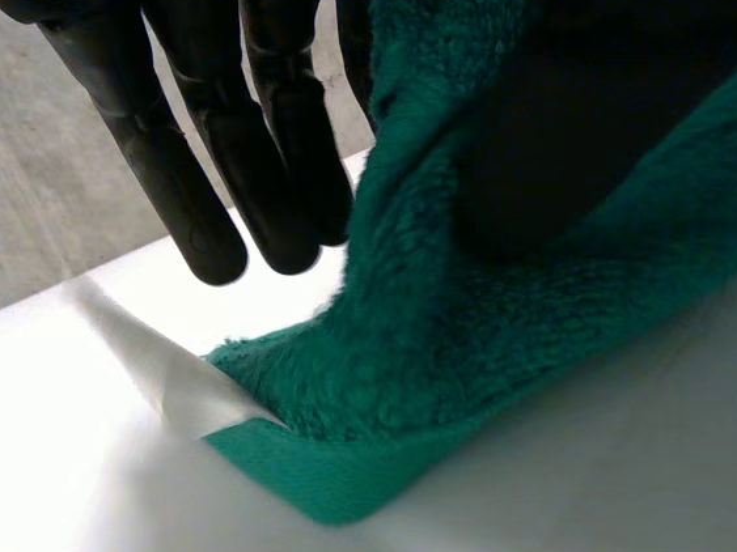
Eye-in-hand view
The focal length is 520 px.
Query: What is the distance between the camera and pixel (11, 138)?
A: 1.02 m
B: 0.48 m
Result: B
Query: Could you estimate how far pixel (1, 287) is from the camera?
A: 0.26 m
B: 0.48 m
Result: B
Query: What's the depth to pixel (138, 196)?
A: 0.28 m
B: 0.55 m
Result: B
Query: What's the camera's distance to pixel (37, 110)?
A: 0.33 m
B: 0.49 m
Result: B
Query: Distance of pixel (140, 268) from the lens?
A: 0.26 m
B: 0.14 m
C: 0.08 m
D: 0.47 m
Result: D
